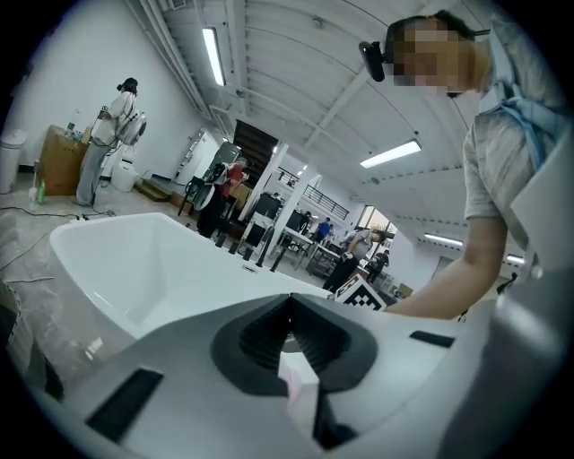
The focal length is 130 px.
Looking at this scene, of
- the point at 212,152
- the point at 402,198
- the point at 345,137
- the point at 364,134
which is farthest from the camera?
the point at 212,152

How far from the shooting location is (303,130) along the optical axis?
2713 mm

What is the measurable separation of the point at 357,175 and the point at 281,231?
2.571 meters

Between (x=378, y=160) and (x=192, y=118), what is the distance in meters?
4.938

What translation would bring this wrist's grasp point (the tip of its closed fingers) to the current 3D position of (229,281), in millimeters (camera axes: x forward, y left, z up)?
(709, 401, -295)

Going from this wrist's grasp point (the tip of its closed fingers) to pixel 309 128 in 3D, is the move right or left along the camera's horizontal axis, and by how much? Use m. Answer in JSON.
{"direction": "right", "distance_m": 0.456}

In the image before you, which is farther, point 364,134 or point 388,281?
point 388,281

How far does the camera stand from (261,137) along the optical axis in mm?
3427

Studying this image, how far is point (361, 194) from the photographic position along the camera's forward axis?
414.4 centimetres

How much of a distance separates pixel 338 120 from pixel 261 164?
2.865 meters

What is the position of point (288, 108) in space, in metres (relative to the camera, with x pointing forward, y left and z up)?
(1.939, 0.008, 2.144)

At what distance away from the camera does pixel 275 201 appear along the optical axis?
333.9cm

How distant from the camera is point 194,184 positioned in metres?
2.383

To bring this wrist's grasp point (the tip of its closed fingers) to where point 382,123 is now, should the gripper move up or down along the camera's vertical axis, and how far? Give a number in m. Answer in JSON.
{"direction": "up", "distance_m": 1.685}

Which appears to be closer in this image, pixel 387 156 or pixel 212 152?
pixel 387 156

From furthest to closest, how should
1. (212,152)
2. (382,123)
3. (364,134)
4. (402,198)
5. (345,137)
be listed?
1. (212,152)
2. (402,198)
3. (345,137)
4. (364,134)
5. (382,123)

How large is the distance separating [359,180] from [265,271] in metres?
3.803

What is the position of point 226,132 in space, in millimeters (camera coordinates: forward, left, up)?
(3786, 2116, 3306)

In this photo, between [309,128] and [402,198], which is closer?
[309,128]

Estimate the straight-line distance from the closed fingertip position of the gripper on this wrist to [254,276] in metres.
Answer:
0.835

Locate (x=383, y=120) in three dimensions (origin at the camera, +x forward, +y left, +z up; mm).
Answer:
(1452, -1418, 1634)

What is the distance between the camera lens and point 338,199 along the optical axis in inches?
236.27

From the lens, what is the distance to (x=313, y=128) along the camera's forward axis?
251.0 centimetres

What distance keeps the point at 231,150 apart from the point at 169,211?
2.103 meters

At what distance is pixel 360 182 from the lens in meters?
3.566

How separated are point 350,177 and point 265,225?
9.261ft

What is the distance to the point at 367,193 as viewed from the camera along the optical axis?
12.762 ft
